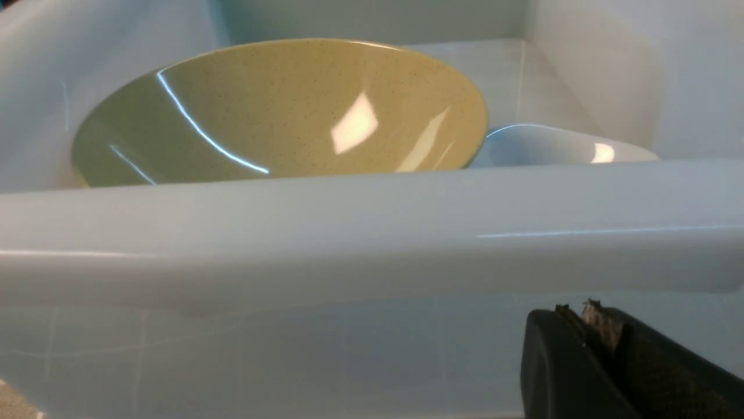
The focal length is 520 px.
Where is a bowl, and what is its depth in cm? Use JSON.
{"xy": [279, 110], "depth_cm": 38.4}
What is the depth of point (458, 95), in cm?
33.0
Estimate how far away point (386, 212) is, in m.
0.132
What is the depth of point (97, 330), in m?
0.178
